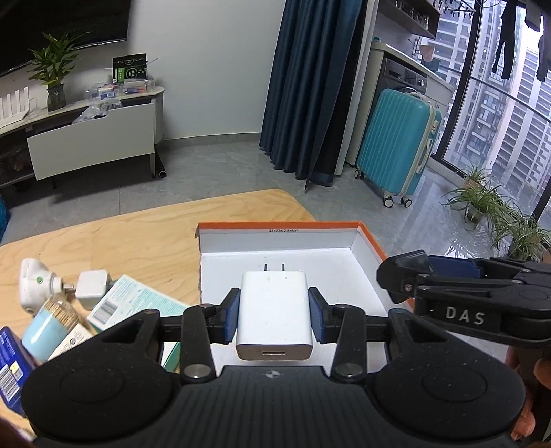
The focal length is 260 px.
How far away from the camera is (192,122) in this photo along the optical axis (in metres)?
1.348

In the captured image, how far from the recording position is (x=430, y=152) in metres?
1.047

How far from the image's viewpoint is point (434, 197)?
1495mm

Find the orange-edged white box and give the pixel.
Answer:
(370, 241)

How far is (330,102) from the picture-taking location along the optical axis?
0.951 metres

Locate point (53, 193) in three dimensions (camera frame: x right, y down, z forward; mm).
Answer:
(-1087, -218, 913)

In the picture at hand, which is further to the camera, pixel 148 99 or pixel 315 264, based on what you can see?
pixel 148 99

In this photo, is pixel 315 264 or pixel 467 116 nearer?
pixel 315 264

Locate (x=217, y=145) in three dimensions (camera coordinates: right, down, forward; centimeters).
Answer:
(-34.9, -57.1, 150.7)

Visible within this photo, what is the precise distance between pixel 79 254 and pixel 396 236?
1.109m

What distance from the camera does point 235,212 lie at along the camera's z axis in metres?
0.386

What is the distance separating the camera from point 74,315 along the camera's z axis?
0.587 feet

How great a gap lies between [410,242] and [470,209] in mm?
746

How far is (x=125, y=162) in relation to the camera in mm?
1200

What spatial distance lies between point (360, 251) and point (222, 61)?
4.407 feet

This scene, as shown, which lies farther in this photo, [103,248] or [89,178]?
[89,178]

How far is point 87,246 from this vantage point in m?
0.281

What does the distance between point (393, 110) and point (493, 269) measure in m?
1.203

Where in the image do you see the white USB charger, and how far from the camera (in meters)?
(274, 310), 0.123 meters
